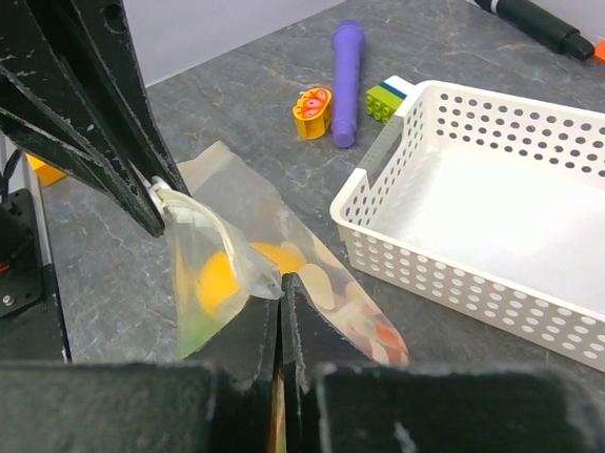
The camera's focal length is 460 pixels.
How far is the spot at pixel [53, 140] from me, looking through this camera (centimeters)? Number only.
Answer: 18.3
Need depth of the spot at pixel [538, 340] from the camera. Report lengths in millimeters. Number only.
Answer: 370
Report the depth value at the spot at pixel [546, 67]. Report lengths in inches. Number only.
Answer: 23.5
